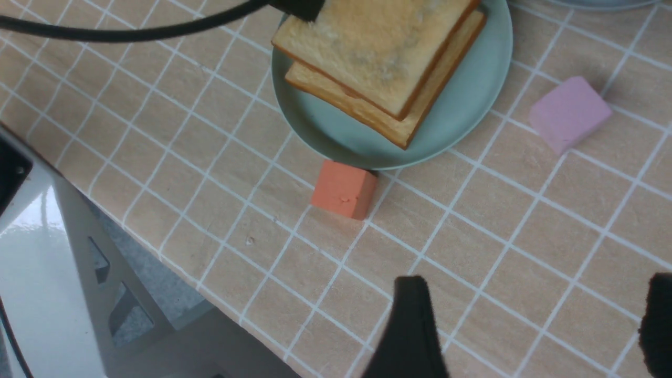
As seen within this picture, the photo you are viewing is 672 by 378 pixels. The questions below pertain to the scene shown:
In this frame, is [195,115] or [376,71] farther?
[195,115]

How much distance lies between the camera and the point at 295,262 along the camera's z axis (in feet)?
1.24

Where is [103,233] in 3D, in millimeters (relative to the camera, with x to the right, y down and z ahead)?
(-258, 39, 508)

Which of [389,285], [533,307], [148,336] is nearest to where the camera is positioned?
[533,307]

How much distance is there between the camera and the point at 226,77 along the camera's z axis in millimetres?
421

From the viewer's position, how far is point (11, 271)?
0.47 metres

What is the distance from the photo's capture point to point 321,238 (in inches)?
14.80

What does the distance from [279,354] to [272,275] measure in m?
0.06

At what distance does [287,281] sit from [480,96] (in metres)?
0.20

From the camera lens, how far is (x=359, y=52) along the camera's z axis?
33.7 cm

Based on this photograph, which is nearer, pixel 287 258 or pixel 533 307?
pixel 533 307

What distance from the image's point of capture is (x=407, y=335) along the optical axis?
9.2 centimetres

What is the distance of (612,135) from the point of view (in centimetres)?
33.0

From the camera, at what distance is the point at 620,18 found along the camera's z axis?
13.35 inches

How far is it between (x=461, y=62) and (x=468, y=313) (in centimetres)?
18.8

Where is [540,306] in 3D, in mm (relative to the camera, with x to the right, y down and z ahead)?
(132, 75, 327)

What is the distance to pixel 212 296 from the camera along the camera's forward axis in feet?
1.30

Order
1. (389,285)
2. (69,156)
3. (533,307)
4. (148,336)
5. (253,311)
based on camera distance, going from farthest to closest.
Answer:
(148,336) → (69,156) → (253,311) → (389,285) → (533,307)

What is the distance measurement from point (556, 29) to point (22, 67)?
50.6 cm

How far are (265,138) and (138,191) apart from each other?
130mm

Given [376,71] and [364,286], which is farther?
[364,286]

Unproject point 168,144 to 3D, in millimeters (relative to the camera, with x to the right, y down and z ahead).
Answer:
(-159, -48, 427)

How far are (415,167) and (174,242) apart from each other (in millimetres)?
216
